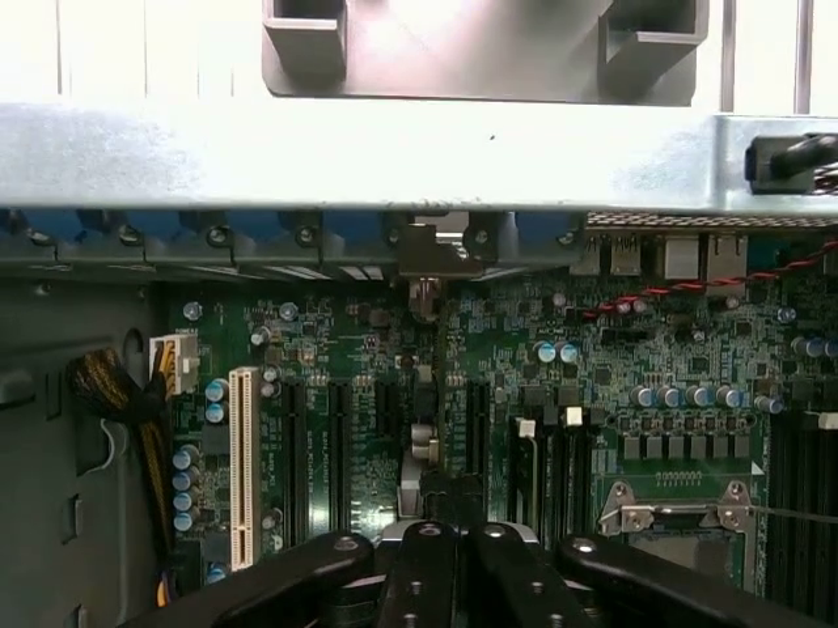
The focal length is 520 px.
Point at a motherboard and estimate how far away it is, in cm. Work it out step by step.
Pixel: (618, 421)
Edge pixels: (172, 417), (775, 422)
Size in the image = sqrt((775 - 172)**2 + (422 - 417)**2) = 603 px
True size ~ 27.4 cm
Depth = focal length * true size / size in the image = 520 * 27.4 / 603 = 23.6 cm
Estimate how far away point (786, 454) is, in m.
0.24
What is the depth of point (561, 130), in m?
0.08
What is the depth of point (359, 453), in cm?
22.8
